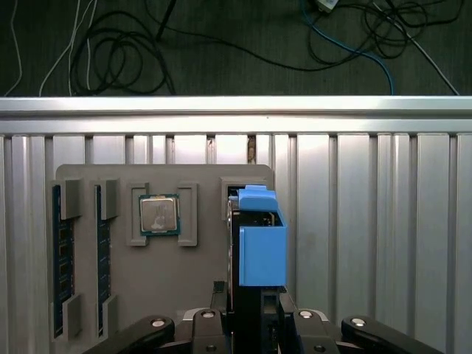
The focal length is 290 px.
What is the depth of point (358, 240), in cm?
28.8
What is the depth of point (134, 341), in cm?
9.0
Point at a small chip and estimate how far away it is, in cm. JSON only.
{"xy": [159, 209], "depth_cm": 26.5}
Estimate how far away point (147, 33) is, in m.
1.118
